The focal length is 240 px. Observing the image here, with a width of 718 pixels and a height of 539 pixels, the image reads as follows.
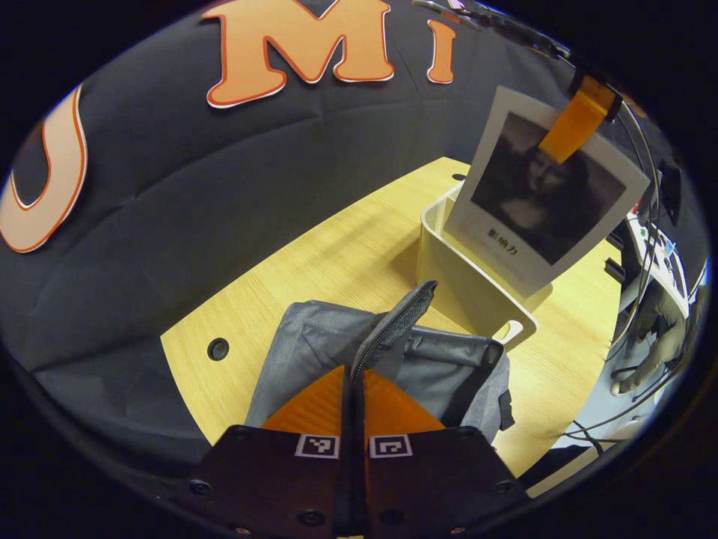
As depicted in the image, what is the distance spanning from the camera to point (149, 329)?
1.242 ft

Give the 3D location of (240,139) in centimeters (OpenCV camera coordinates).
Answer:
(-18.5, -23.7, 29.4)

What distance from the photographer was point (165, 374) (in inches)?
14.72

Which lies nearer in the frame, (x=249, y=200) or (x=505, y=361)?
(x=505, y=361)

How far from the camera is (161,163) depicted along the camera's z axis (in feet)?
0.733

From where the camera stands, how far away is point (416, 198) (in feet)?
2.155

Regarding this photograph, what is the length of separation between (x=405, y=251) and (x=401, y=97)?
44.8cm

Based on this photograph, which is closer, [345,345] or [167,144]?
[167,144]

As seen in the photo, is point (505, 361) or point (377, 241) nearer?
point (505, 361)

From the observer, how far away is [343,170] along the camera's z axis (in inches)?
20.47

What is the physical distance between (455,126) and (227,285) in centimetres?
95.8

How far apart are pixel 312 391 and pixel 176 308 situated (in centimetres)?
50.4

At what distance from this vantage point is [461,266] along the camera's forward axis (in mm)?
318

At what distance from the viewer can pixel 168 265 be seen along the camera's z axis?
348mm

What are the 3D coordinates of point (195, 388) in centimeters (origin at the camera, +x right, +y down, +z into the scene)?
(-33.4, 27.9, 34.9)

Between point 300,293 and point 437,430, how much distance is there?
1.461 ft

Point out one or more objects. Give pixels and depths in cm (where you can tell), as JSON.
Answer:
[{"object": "dark portrait cover", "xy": [546, 187]}, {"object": "grey schoolbag", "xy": [318, 340], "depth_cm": 37.8}, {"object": "wooden table", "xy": [333, 254], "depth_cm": 54.4}, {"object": "white bookshelf", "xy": [467, 281], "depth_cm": 32.7}]

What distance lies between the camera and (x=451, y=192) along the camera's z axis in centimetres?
36.4
